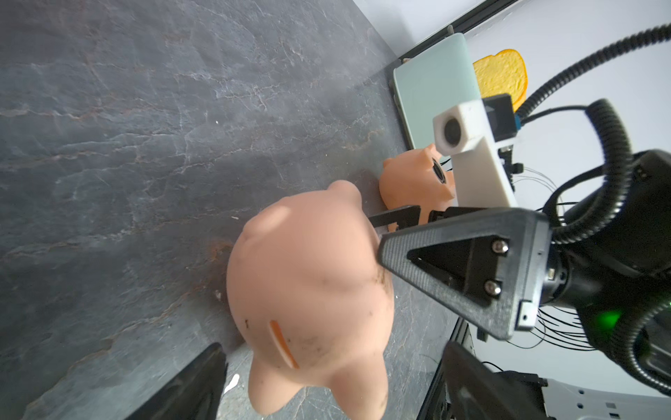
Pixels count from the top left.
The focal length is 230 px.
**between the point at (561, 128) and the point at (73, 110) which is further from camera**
The point at (561, 128).

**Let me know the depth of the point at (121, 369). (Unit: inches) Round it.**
Approximately 5 inches.

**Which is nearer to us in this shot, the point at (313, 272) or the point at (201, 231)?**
The point at (313, 272).

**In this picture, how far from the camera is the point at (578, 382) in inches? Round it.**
Approximately 22 inches.

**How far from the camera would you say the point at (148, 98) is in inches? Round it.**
Approximately 6 inches.

